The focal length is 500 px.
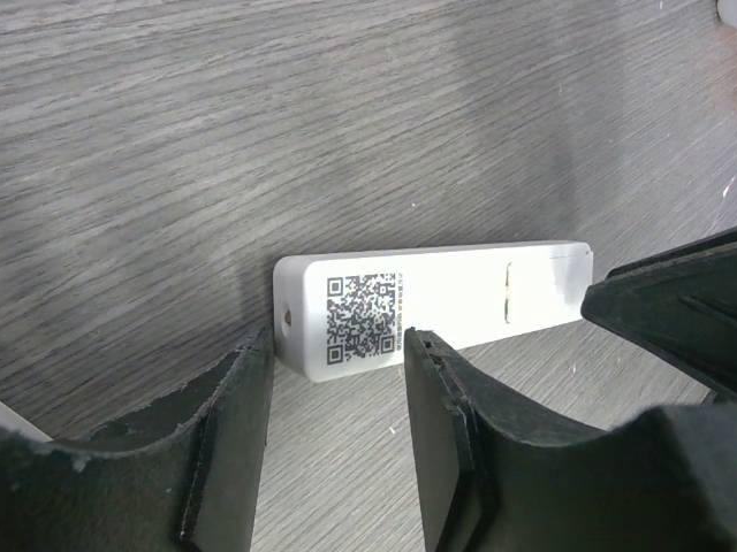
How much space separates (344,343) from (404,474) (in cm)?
8.2

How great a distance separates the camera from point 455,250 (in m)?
0.17

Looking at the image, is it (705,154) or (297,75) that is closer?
(297,75)

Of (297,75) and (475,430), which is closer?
(475,430)

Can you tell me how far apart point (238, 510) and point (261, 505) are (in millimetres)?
71

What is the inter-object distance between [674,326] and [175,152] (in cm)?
18.0

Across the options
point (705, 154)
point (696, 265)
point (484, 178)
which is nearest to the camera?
point (696, 265)

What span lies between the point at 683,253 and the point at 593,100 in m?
0.09

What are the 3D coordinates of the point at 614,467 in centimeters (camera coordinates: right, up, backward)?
(2.0, -1.6, -4.1)

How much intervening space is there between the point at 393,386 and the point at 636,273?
0.344ft

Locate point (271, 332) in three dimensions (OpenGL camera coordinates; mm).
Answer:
(-27, -16, -139)

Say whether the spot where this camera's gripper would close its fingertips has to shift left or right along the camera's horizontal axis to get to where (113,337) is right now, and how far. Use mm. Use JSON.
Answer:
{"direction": "left", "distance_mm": 58}

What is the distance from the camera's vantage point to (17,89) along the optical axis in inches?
4.24

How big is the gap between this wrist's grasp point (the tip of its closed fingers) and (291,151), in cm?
5.9

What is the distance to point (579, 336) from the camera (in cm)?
26.7

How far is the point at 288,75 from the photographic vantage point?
14.8cm

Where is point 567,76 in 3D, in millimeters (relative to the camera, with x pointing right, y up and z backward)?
(93, 94, -235)

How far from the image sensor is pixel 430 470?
107 millimetres

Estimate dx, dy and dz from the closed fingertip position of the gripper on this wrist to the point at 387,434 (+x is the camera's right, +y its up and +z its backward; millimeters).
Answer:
(14, -41, -39)

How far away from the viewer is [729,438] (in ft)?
0.11

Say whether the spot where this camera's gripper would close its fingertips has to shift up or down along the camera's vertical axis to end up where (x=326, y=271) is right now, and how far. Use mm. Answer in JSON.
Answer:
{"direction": "up", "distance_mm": 20}

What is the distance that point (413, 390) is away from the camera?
0.13 meters

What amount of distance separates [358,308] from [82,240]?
0.243ft

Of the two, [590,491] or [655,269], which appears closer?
[590,491]

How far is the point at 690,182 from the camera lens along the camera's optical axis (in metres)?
0.33

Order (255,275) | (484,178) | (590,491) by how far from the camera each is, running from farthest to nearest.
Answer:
1. (484,178)
2. (255,275)
3. (590,491)

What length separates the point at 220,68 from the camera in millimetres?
135
